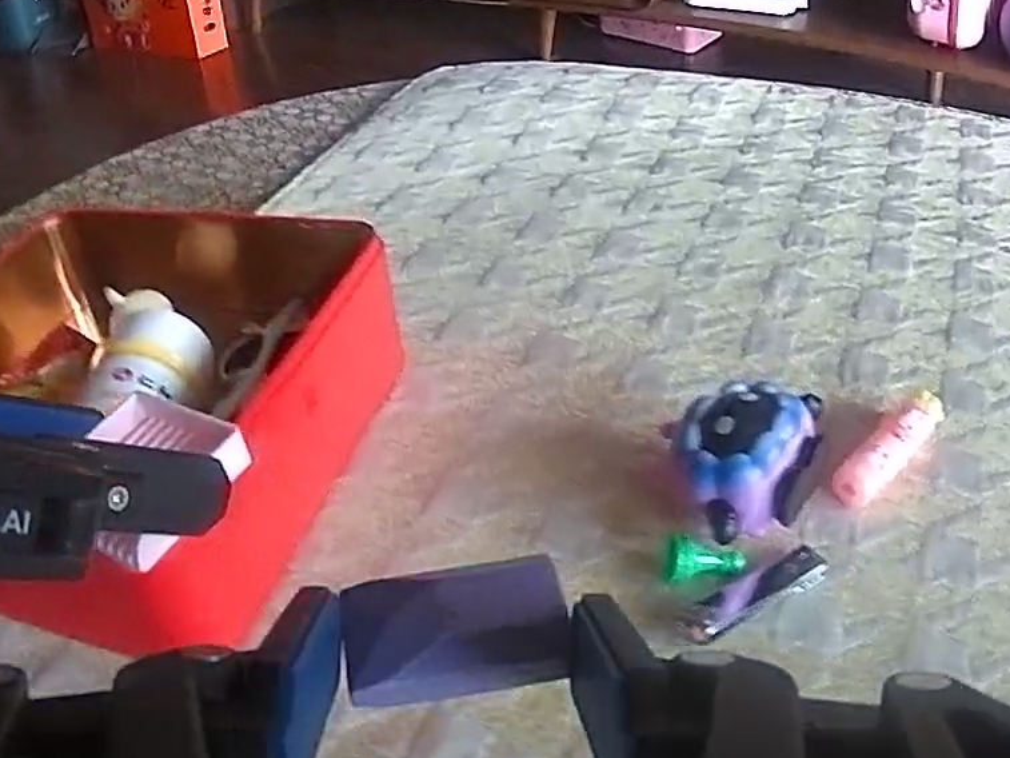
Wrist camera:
[request] Which one, the purple block near (462, 630) or the purple-and-blue toy, is not the leftmost of the two?
[reply] The purple-and-blue toy.
[request] If the purple-and-blue toy were nudged slightly rightward in the image, would it get farther sideways from the purple block near (462, 630)?
[reply] Yes.
[request] Reading the picture downward from its upper edge, which comes last, the purple-and-blue toy or the purple block near (462, 630)?
[reply] The purple block.
[request] If a point cloud filter discards everything nearer than a cutoff distance, which of the purple-and-blue toy or the purple block near (462, 630) could survive while the other is cut?
[reply] The purple-and-blue toy.
[request] Viewing this photo on a small screen that starts at the top and scrolls down, which of the purple block near (462, 630) or the purple-and-blue toy comes into view last?
[reply] The purple block.
[request] Towing the purple-and-blue toy and the purple block near (462, 630) away from the lens together, is the purple block near (462, 630) the trailing one?
[reply] Yes.
